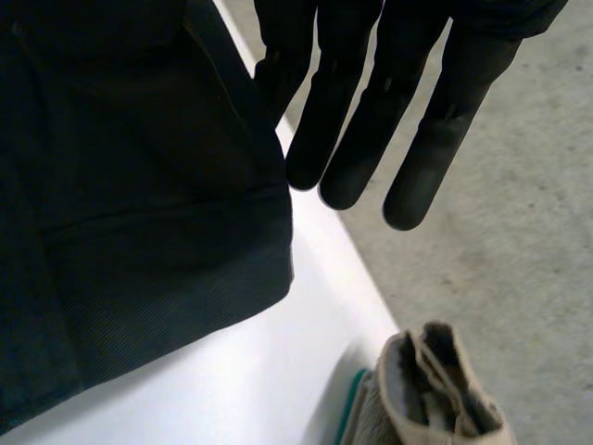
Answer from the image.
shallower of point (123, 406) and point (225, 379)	point (123, 406)
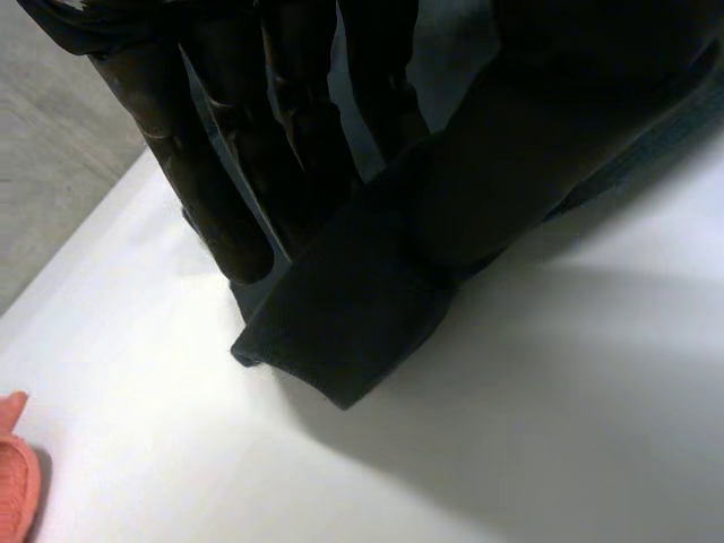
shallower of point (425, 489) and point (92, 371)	point (425, 489)
